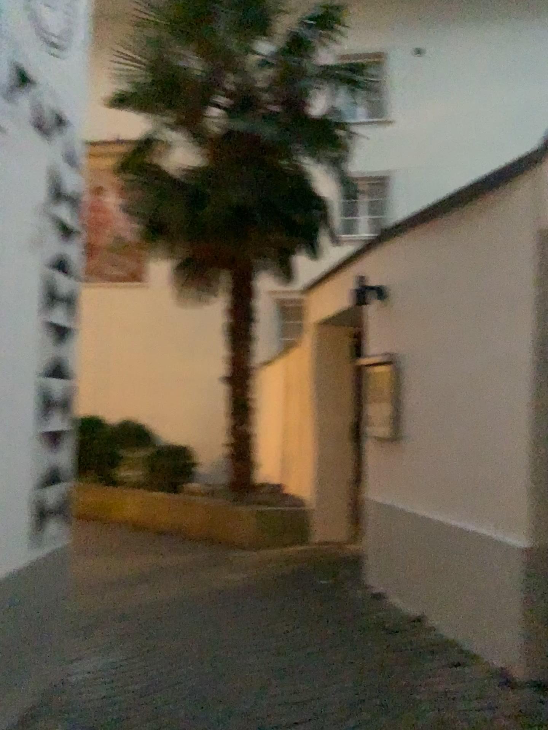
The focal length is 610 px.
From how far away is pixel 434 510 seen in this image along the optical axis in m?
3.56

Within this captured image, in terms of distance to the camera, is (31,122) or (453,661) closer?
(31,122)

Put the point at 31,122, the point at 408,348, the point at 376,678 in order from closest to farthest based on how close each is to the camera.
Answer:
1. the point at 31,122
2. the point at 376,678
3. the point at 408,348

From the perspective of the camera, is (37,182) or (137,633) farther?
(137,633)

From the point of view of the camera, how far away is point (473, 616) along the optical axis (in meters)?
3.06

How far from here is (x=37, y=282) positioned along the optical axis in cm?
275

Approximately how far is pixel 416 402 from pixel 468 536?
3.00 feet

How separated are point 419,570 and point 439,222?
209 centimetres

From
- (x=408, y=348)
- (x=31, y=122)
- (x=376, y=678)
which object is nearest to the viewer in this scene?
(x=31, y=122)

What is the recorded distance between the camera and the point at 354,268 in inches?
188

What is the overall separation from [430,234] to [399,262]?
38cm

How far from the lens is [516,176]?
3.05 metres

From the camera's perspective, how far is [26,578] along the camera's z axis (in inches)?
109

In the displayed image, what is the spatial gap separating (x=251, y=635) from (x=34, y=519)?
147cm

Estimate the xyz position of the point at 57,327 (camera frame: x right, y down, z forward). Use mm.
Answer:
(-1120, -151, 3170)

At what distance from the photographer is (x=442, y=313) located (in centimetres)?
362

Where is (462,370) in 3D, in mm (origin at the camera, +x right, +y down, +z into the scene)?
(1050, 76, 3383)

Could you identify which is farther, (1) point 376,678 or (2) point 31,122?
(1) point 376,678

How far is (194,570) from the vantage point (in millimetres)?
4969

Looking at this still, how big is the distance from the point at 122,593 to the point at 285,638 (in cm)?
147

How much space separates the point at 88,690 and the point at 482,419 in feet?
7.56

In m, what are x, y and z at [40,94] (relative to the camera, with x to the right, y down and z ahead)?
(-1.05, -1.19, 2.75)

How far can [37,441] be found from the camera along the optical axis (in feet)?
9.06
